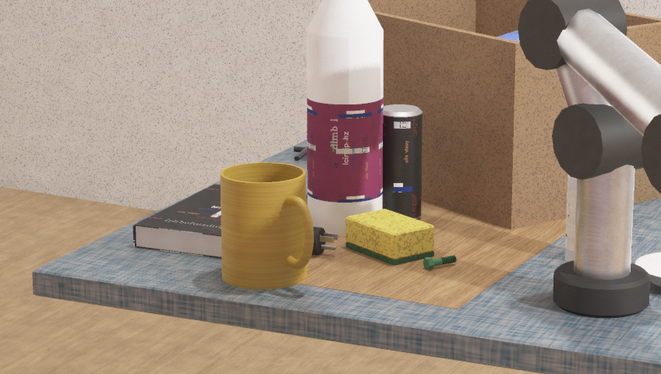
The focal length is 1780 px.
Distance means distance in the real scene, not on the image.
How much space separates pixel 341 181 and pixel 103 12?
326.3 cm

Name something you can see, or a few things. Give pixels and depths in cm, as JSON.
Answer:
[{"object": "can", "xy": [402, 159], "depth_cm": 208.2}, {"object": "mug", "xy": [265, 225], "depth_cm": 184.3}]

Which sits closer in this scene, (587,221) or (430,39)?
(587,221)

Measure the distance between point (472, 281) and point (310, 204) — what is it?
266 mm

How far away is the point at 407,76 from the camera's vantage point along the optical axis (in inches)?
86.51

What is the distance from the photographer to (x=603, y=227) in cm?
176.4

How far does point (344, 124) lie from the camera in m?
2.019

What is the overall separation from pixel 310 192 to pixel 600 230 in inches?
16.55

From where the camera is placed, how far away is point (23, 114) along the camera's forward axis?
5422 millimetres

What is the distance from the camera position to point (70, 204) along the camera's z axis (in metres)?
5.325

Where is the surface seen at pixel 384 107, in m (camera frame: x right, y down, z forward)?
(0.064, -0.094, 2.100)

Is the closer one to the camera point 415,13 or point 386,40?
point 386,40

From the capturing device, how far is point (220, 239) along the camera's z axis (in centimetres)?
196.6

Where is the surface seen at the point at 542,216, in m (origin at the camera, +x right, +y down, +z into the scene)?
(0.250, 0.035, 2.101)

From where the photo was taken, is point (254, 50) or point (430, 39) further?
point (254, 50)

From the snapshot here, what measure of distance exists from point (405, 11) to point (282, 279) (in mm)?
641

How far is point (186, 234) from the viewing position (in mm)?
1983

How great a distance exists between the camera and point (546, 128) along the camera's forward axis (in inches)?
81.75
